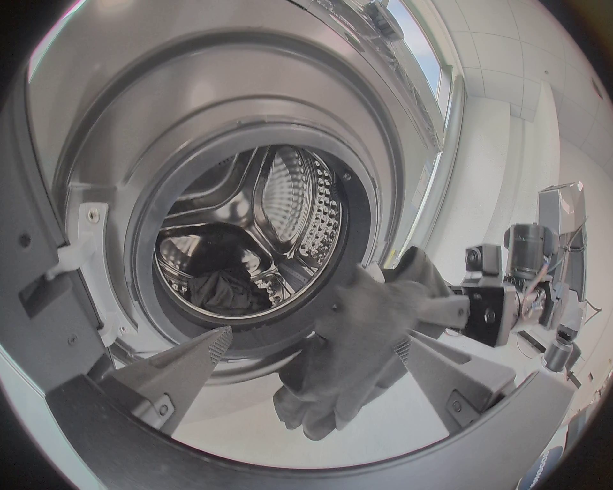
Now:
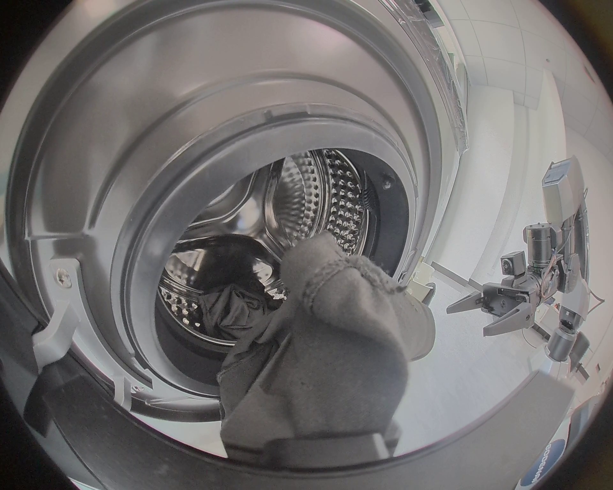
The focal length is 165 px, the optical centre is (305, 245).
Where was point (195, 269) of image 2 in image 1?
[188, 255]
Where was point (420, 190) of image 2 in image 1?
[383, 187]
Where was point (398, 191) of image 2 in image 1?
[357, 182]
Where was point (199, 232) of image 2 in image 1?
[193, 219]
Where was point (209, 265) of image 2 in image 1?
[201, 253]
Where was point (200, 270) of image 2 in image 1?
[193, 256]
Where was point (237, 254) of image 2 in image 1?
[227, 243]
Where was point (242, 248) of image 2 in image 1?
[232, 238]
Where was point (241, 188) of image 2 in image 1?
[233, 182]
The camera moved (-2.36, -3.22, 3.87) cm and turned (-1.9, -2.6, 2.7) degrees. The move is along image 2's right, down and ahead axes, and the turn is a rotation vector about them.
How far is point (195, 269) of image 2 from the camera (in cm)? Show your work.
Same point in image 1: (188, 255)
Lens distortion: too large to triangulate
Estimated depth ≈ 34.6 cm
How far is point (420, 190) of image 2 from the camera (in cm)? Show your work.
Same point in image 1: (383, 187)
Lens distortion: too large to triangulate
Estimated depth ≈ 18.0 cm
